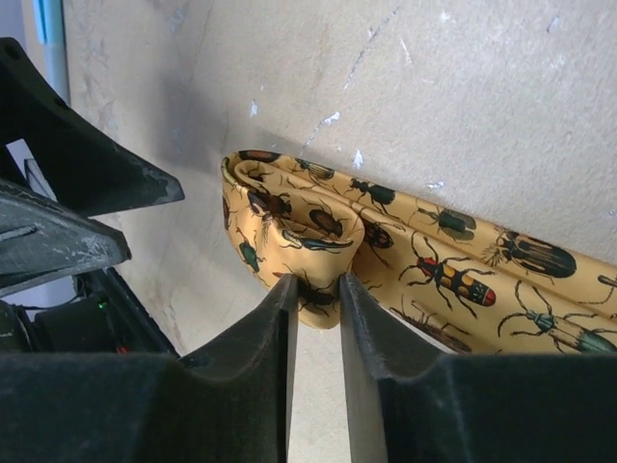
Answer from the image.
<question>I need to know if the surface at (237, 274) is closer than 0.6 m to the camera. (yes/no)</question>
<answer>yes</answer>
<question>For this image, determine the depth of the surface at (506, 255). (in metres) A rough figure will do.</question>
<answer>Its depth is about 0.13 m.</answer>
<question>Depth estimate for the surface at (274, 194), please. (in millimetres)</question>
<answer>The depth is 179 mm.</answer>
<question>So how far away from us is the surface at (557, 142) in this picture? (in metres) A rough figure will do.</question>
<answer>Close to 0.12 m.</answer>
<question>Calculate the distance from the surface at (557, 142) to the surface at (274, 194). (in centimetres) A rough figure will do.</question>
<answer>It's about 11 cm.</answer>
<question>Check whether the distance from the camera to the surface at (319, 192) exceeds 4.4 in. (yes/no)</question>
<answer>yes</answer>
